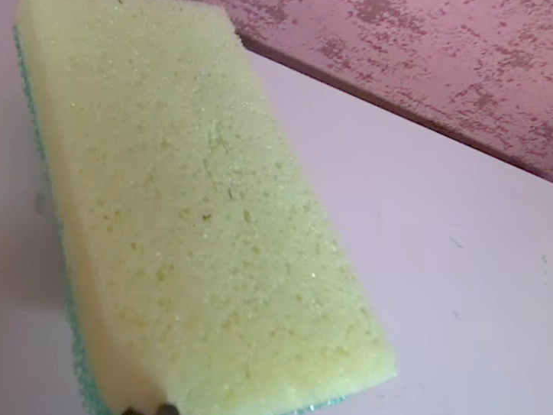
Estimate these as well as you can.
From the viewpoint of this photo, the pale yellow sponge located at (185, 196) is 12.0 centimetres away.
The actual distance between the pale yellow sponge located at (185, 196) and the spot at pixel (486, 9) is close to 26.6 centimetres.
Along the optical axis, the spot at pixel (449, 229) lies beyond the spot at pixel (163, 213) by 15.6 centimetres.
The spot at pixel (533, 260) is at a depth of 30.6 centimetres.
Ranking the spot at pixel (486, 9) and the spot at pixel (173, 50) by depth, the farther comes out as the spot at pixel (486, 9).
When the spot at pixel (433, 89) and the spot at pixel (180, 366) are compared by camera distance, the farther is the spot at pixel (433, 89).
